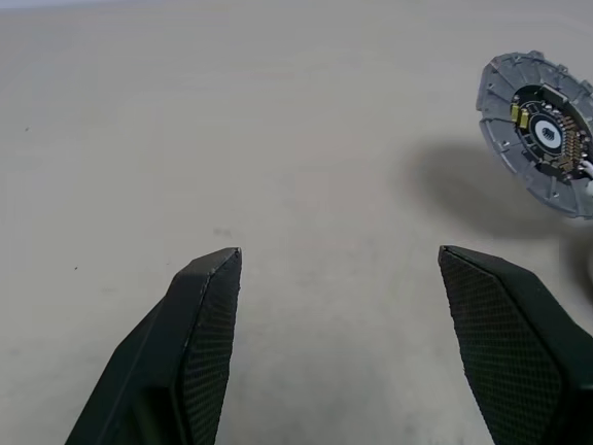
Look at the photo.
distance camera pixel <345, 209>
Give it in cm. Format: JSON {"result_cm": 21.1}
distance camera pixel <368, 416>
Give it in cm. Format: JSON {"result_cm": 13.7}
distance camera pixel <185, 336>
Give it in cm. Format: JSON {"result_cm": 6.6}
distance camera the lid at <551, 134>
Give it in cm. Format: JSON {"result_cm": 19.3}
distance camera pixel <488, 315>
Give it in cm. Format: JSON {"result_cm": 8.0}
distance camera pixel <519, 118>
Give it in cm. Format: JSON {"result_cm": 18.9}
